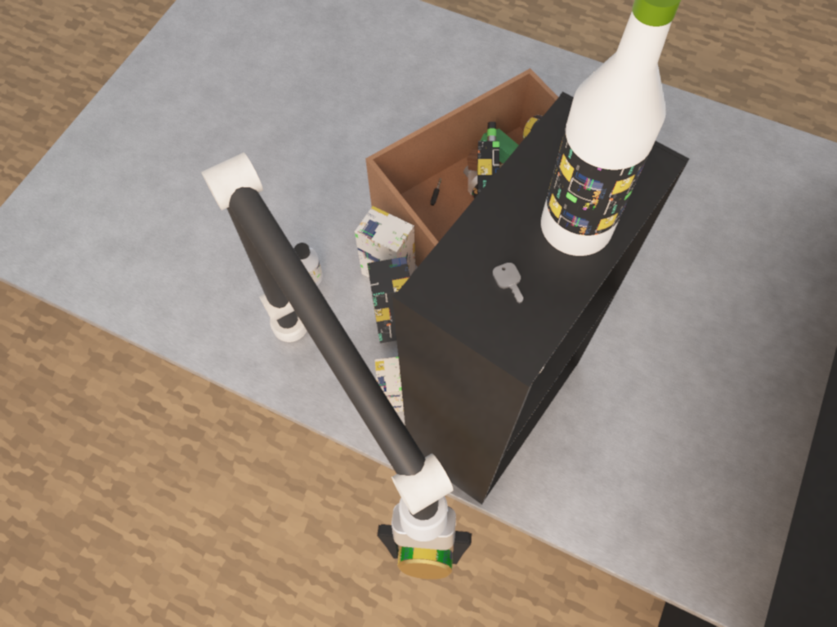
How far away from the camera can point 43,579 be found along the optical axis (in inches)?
71.31

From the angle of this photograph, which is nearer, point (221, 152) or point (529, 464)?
point (529, 464)

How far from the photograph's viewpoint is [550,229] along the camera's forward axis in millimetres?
738

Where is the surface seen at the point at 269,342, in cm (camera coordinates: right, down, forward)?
(-29.2, 5.7, 140.9)

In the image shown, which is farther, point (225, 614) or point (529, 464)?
point (225, 614)

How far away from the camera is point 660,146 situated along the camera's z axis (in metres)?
0.806

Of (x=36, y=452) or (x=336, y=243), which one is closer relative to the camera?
(x=336, y=243)

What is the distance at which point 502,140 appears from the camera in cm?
149.8

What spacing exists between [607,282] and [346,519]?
108.2cm

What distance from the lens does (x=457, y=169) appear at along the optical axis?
1.573m

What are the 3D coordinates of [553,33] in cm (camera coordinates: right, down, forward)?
(48.2, -100.1, 256.4)

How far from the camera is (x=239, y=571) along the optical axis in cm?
181.4

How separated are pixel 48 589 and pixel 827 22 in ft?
10.011

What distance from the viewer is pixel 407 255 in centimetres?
137.4

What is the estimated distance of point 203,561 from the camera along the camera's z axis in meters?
1.826

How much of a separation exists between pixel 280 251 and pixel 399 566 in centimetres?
54.2

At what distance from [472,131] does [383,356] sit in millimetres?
515
